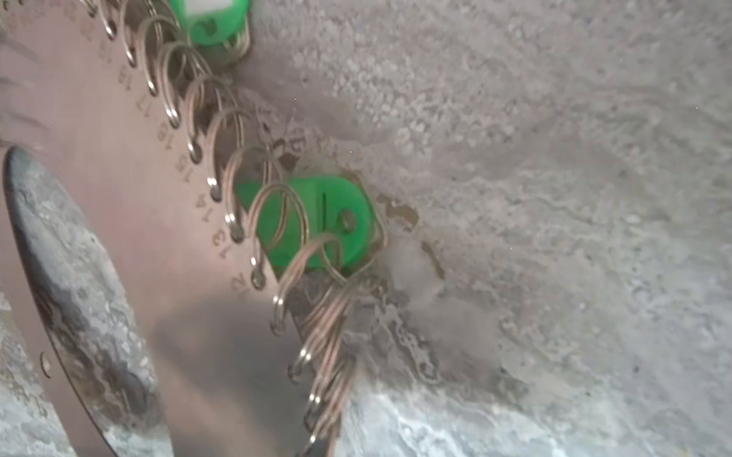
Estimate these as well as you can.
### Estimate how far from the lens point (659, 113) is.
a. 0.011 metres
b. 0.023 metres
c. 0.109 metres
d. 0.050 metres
c

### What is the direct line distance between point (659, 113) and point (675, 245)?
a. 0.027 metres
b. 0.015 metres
a

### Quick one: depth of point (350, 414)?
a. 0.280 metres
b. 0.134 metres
b

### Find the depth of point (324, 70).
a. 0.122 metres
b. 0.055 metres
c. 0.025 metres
a

